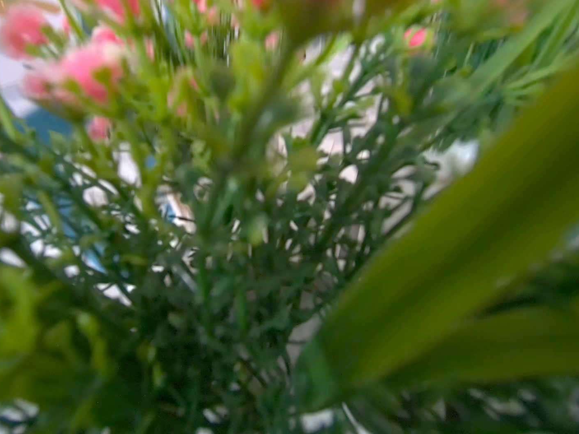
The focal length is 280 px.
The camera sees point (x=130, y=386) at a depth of 7.7 centimeters.
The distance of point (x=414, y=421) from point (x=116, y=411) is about 7.7 centimeters.
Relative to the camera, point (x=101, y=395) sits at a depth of 6.5 centimeters.
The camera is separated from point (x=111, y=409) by 6.9 centimeters.
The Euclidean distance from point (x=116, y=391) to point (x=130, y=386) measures 0.5 centimeters.
